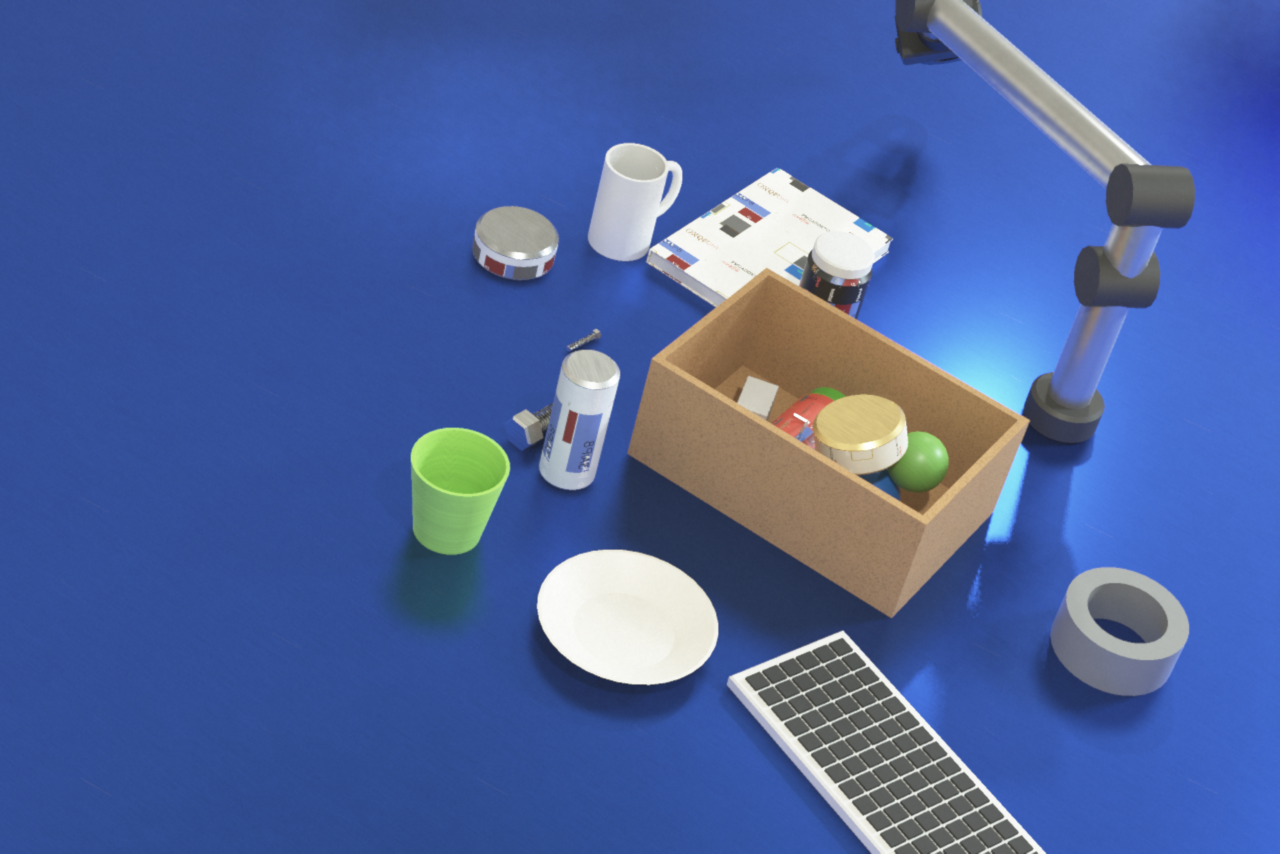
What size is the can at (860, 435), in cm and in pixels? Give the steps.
Physical size: about 8.4 cm
Edge pixels: (813, 435), (906, 435)
Size in the image = 906 - 813 = 93 px
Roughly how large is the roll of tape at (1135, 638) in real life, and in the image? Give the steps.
Physical size: about 11.3 cm
Edge pixels: (1061, 604), (1177, 658)
Size in the image = sqrt((1177 - 1061)^2 + (658 - 604)^2) = 128 px
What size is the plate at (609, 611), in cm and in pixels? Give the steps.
Physical size: about 15.9 cm
Edge pixels: (540, 592), (715, 642)
Size in the image = sqrt((715 - 540)^2 + (642 - 592)^2) = 182 px
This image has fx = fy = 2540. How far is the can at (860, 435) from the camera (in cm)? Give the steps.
Depth = focal length * physical size / size in the image = 2540 * 8.4 / 93 = 229.4 cm
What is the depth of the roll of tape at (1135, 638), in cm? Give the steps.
Depth = focal length * physical size / size in the image = 2540 * 11.3 / 128 = 224.2 cm
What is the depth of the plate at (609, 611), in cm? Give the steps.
Depth = focal length * physical size / size in the image = 2540 * 15.9 / 182 = 221.9 cm
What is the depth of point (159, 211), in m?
2.552
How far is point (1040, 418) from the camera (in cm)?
254.7
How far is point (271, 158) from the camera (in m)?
2.653
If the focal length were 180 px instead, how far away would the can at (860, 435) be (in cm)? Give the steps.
Depth = focal length * physical size / size in the image = 180 * 8.4 / 93 = 16.3 cm
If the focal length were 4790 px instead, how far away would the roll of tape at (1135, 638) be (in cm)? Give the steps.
Depth = focal length * physical size / size in the image = 4790 * 11.3 / 128 = 422.9 cm
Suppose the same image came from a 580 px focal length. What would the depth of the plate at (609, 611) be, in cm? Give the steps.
Depth = focal length * physical size / size in the image = 580 * 15.9 / 182 = 50.7 cm
